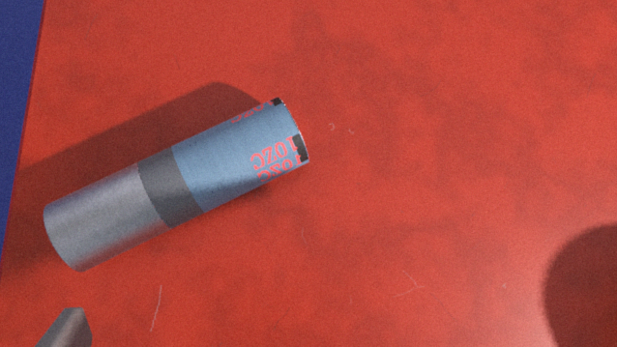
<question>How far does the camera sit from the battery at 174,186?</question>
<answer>12.7 centimetres</answer>
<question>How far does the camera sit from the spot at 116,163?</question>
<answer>14.7 centimetres</answer>
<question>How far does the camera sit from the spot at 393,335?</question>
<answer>14.8 centimetres</answer>
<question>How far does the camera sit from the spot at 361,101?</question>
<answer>15.5 centimetres</answer>
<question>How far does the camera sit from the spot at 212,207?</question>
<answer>13.5 centimetres</answer>
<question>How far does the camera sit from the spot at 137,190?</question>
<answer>12.6 centimetres</answer>
